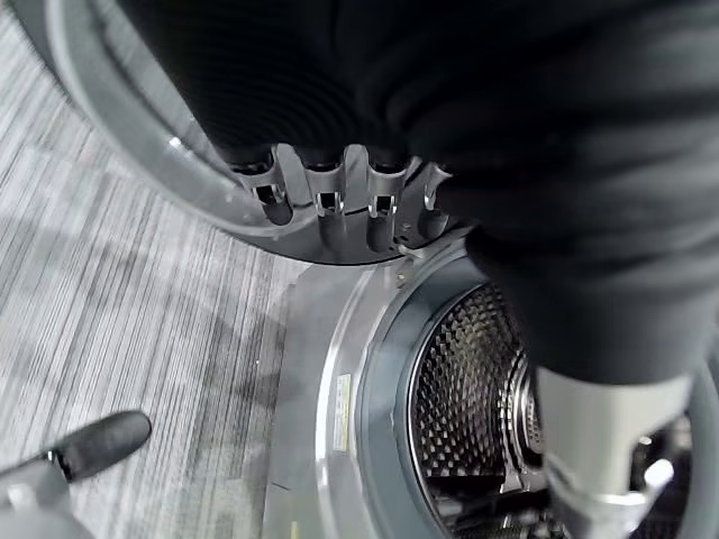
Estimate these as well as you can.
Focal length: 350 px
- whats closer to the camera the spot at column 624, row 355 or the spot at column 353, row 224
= spot at column 624, row 355
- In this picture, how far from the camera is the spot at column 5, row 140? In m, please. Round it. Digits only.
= 0.48
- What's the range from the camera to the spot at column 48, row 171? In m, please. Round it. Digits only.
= 0.51
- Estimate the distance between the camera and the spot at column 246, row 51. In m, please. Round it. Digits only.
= 0.06
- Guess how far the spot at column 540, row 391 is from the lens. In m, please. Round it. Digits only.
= 0.08
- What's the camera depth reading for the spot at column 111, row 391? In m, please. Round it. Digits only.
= 0.48
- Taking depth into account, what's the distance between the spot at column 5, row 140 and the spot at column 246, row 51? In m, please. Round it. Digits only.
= 0.66
